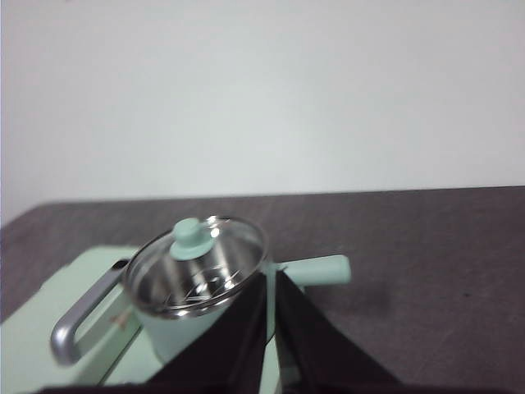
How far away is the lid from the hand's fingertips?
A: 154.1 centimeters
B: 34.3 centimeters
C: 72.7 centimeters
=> B
